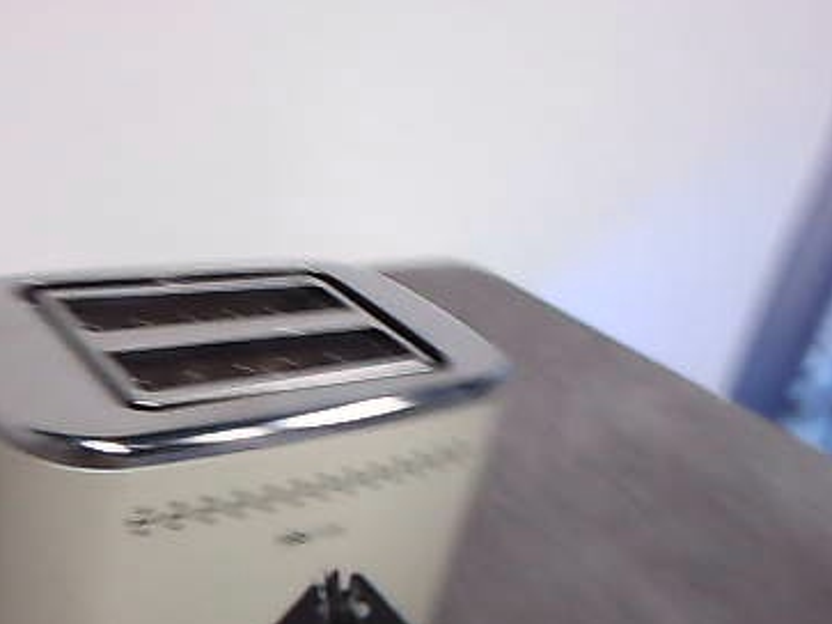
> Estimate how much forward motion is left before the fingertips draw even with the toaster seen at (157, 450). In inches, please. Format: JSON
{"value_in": 9}
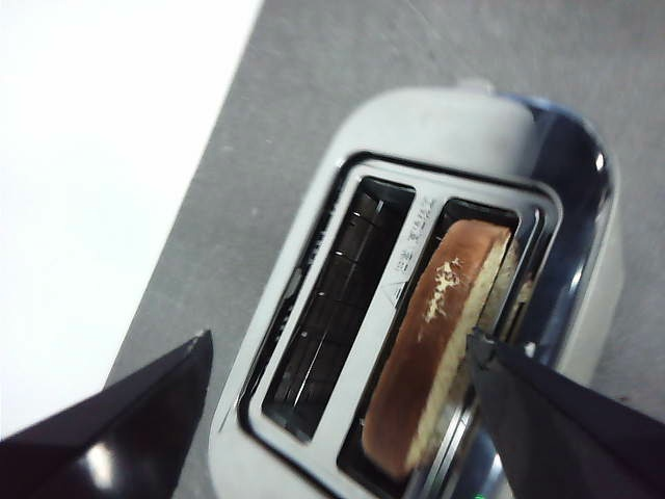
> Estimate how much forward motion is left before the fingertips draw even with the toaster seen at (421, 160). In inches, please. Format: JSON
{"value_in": 5}
